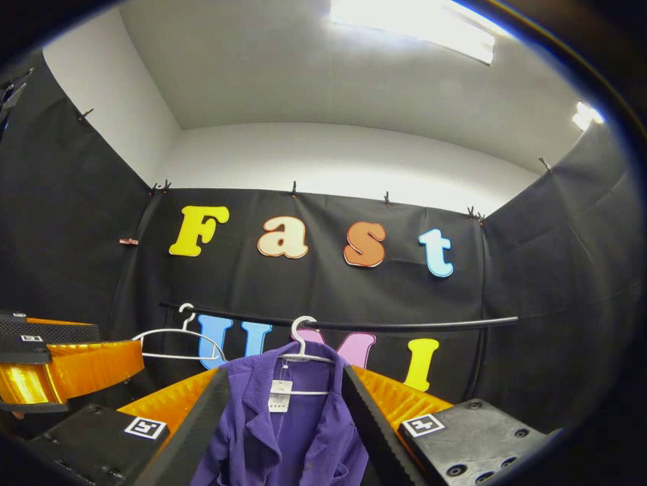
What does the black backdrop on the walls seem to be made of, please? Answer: Fabric or cloth
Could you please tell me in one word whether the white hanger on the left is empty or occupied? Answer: Empty
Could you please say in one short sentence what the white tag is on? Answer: The white tag is on the front of the purple jacket.
Find the distance between the purple jacket at (286, 433) and the camera. Answer: In this image, the depth of the purple jacket at (286, 433) is roughly 35.5 centimetres.
